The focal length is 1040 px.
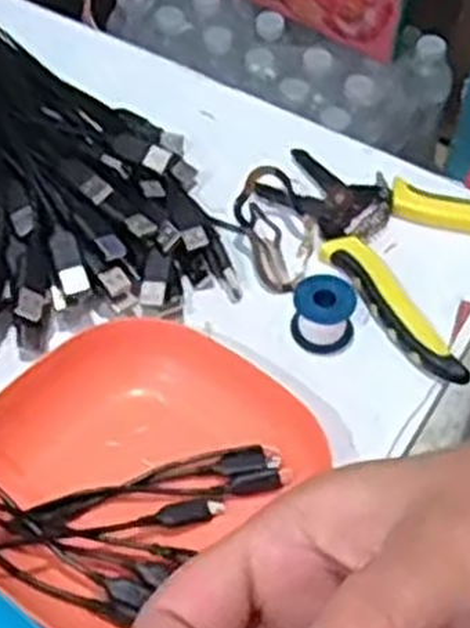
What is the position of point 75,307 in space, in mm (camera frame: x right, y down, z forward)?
(-77, -3, 503)

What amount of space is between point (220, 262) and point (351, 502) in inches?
10.76

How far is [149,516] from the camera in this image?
432mm

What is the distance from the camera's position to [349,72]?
107.8 cm

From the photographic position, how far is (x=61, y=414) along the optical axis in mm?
461

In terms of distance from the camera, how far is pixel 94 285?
49.2cm

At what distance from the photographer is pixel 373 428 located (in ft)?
1.56

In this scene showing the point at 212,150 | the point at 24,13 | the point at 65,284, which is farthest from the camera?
the point at 24,13

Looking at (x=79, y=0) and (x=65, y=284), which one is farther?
(x=79, y=0)

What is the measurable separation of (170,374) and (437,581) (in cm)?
24.9

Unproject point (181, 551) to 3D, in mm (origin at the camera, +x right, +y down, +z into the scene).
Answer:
(-21, 96, 425)

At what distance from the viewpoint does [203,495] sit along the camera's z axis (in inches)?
17.41

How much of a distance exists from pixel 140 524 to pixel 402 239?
0.21 metres

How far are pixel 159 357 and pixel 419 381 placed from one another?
0.12 metres

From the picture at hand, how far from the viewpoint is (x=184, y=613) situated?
10.12 inches

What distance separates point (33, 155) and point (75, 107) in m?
0.07

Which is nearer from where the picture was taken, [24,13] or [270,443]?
[270,443]

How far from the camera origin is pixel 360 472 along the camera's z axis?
10.56 inches

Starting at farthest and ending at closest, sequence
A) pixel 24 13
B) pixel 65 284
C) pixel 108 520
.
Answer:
pixel 24 13 → pixel 65 284 → pixel 108 520

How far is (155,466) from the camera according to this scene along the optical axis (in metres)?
0.46

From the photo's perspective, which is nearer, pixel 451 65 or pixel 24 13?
pixel 24 13

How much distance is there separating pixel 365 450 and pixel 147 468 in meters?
0.10

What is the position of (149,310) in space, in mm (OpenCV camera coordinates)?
(-41, -2, 502)
